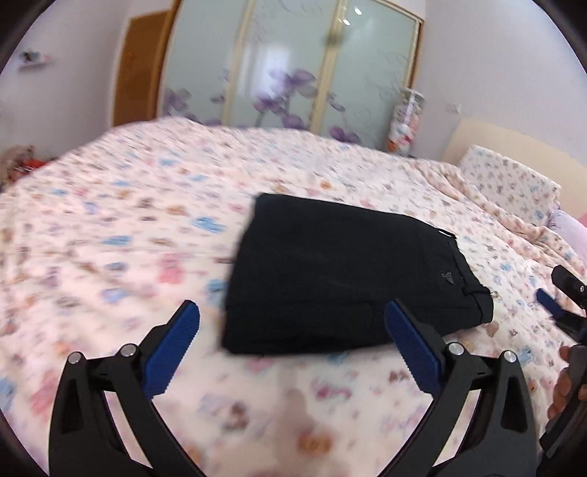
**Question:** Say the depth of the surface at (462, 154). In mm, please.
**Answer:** 1087 millimetres

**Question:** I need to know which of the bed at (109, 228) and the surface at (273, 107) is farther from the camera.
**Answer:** the surface at (273, 107)

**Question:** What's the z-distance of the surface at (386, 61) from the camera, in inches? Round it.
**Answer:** 62 inches

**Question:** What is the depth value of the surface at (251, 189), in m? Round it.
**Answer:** 0.42 metres

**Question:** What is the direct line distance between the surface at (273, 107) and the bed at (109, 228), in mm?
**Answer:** 1991 millimetres

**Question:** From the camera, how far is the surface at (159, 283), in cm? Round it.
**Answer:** 18 centimetres

